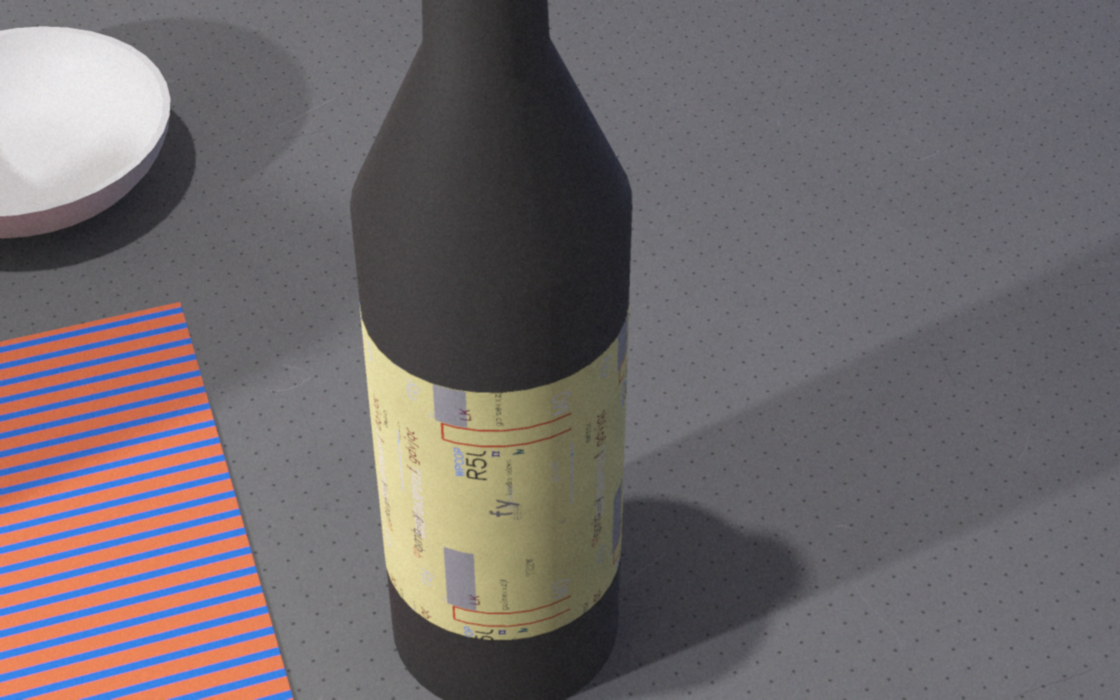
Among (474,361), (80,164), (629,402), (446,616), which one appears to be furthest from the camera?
(80,164)

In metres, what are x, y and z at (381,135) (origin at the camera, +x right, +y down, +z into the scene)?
(-0.046, -0.056, 0.506)

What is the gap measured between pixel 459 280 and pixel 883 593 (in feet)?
0.779

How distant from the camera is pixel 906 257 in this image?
783mm

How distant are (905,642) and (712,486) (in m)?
0.091

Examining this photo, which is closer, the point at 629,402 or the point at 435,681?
the point at 435,681

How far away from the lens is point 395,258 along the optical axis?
503mm

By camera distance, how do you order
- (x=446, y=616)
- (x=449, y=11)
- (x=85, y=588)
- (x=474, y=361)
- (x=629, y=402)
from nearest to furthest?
1. (x=449, y=11)
2. (x=474, y=361)
3. (x=446, y=616)
4. (x=85, y=588)
5. (x=629, y=402)

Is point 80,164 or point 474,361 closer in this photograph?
point 474,361

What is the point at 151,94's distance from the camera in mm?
819

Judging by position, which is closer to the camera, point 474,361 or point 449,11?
point 449,11

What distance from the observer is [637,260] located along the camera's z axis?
2.567ft

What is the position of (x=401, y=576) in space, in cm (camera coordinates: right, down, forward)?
(-4.9, 7.0, 60.4)

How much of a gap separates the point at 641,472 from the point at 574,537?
0.419 ft

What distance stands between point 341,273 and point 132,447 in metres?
0.116

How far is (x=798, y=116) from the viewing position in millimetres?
847

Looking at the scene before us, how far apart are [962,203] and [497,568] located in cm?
32.1

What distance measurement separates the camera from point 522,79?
47.9 cm

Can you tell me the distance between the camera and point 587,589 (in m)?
0.601

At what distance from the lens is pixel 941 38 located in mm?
888

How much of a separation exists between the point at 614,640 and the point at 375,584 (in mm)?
85

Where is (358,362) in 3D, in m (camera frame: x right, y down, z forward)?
(-0.077, 0.005, 0.742)

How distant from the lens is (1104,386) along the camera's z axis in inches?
28.85
